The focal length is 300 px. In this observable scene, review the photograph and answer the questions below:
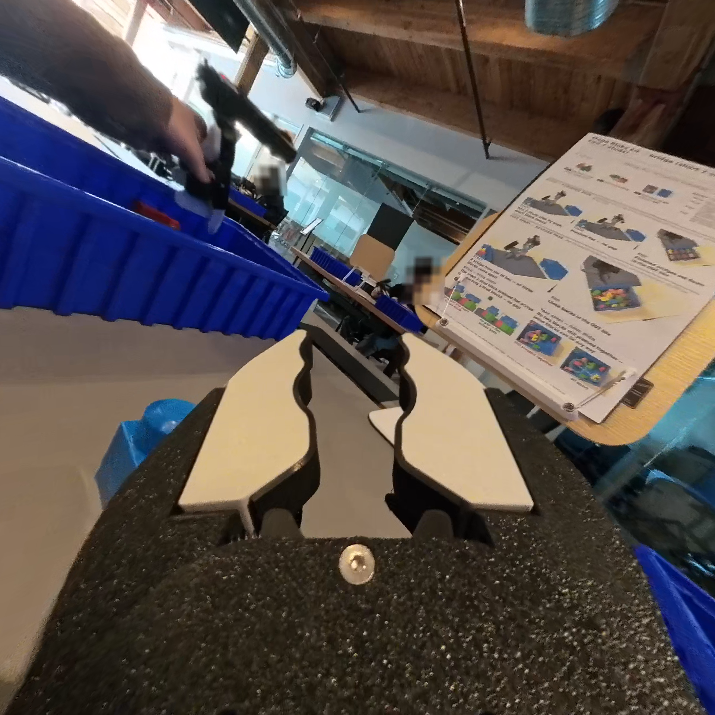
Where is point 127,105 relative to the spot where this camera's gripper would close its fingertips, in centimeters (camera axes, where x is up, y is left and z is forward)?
(24.7, 23.4, 16.3)

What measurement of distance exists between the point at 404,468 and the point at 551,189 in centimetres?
59.0

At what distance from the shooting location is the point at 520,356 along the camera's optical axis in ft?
1.359

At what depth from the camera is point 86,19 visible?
26.3cm

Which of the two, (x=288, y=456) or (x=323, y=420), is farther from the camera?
(x=323, y=420)

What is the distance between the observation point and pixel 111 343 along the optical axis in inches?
9.84

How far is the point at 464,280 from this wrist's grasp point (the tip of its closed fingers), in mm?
390

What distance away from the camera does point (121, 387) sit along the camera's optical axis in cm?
21.8

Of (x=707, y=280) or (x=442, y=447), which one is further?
(x=707, y=280)

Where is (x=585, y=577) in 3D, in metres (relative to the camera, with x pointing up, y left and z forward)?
(-0.037, -0.038, 0.050)

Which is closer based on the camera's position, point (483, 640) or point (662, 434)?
point (483, 640)

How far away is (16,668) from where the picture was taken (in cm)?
9.7

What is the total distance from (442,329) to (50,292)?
425 mm

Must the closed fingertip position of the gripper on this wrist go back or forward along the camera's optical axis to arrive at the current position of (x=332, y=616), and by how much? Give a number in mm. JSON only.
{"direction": "back", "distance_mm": 100}

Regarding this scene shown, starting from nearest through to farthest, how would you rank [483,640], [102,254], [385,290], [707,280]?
[483,640] < [102,254] < [707,280] < [385,290]

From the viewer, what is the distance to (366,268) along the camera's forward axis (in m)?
2.119

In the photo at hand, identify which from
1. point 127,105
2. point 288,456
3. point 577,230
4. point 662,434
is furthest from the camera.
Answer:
point 662,434

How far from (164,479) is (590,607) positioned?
82 millimetres

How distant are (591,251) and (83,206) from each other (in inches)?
22.39

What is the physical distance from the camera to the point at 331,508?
0.236 m

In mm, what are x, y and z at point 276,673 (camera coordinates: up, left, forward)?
(-40, 10, 38)

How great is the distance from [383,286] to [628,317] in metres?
1.842

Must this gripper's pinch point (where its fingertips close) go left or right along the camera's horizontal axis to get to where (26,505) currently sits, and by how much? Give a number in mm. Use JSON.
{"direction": "left", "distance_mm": 146}

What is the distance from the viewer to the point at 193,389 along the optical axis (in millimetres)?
262

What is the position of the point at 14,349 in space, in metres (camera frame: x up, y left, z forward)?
(0.005, 0.222, 0.194)

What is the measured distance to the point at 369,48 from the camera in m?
4.161

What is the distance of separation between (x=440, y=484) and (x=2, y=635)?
0.514 ft
